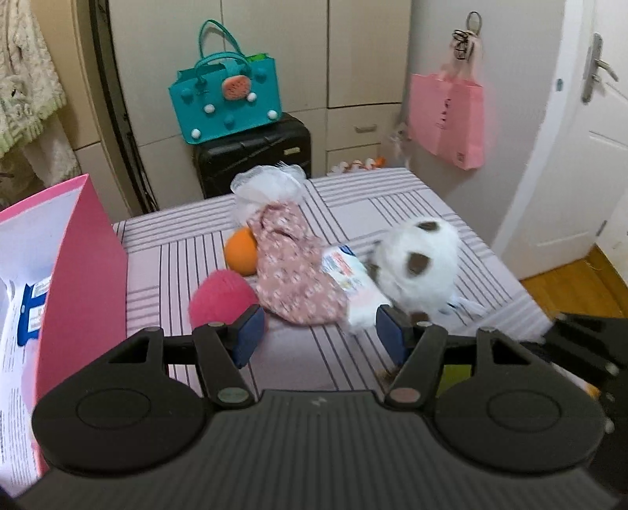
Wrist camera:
> Hey, which is nearer the camera, the open pink box at pixel column 82, row 266 or the teal bag at pixel column 226, row 102?
The open pink box
> As seen in the photo, which lies farther from the camera: the pink ball at pixel column 221, row 299 or the striped cloth at pixel column 184, row 254?
The striped cloth
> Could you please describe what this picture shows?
A black two-fingered gripper faces a striped surface holding a pink round object, an orange round object, a patterned cloth, a packet and a white plush-like item, with bags, cabinets and a door in the background.
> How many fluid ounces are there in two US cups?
16 fluid ounces.
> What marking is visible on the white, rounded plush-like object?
It has dark patches on its white surface.
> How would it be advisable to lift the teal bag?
By its top handles.
